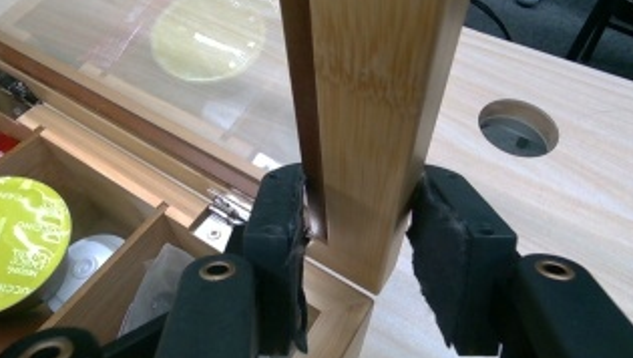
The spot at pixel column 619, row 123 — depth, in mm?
279
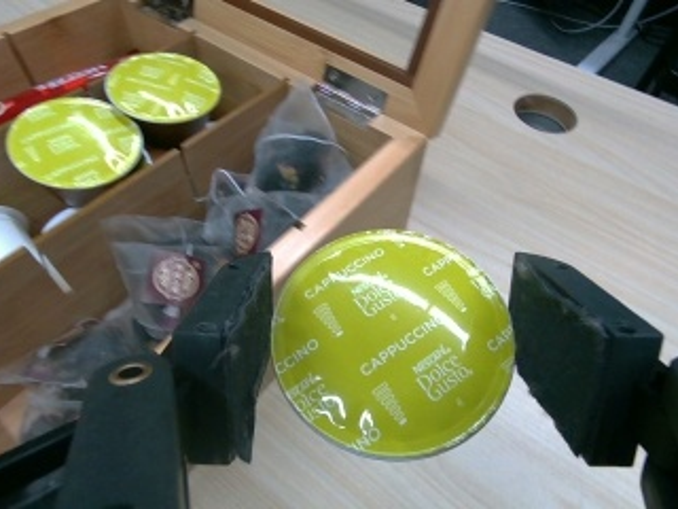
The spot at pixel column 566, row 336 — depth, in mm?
77
